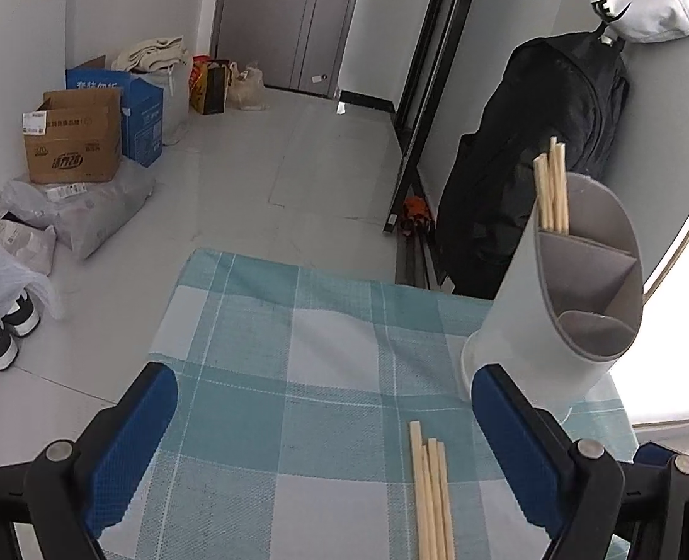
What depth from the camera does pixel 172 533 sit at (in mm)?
166

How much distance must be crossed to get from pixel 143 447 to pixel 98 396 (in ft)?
2.258

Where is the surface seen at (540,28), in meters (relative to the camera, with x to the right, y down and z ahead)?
(0.461, -0.569, 0.670)

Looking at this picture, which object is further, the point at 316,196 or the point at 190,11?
the point at 190,11

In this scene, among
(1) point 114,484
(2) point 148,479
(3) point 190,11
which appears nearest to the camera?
(1) point 114,484

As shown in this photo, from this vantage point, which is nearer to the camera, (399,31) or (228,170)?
(228,170)

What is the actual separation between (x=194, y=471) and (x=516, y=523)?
22.0 centimetres

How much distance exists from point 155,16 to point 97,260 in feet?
4.296

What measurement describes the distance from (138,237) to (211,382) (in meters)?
0.855

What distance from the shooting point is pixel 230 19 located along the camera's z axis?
1.972 m

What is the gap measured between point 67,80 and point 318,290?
1186 millimetres

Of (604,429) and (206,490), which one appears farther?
(604,429)

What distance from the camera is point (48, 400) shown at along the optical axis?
553 millimetres

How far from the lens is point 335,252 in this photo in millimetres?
1100

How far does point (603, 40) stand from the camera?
16.38 inches

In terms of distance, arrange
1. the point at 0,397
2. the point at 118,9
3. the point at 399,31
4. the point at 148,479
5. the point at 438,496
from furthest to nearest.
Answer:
the point at 399,31
the point at 118,9
the point at 0,397
the point at 438,496
the point at 148,479

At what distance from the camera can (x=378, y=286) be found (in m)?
0.376

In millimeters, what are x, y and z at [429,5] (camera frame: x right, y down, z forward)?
(488, -1484, 1700)

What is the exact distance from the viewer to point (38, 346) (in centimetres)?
61.9

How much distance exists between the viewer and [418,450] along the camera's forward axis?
248 mm

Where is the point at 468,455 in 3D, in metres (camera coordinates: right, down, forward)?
(0.092, 0.128, 0.254)

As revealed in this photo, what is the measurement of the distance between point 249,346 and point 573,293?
0.822ft

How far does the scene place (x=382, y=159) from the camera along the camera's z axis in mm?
1703
